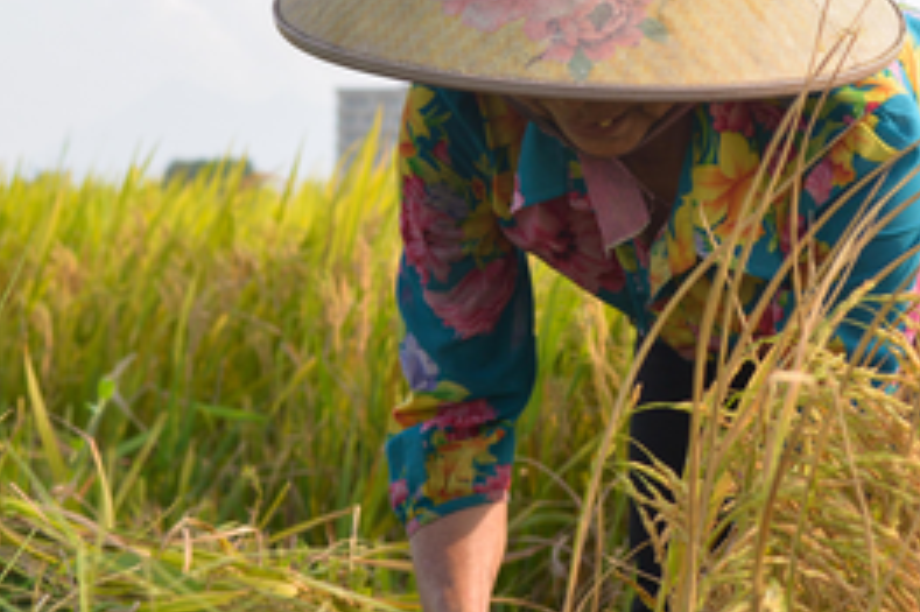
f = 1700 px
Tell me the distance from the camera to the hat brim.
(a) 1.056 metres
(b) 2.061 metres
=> a
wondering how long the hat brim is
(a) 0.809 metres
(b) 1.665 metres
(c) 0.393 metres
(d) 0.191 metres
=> c
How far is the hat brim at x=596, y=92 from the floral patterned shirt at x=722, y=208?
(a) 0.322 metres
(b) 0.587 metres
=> a
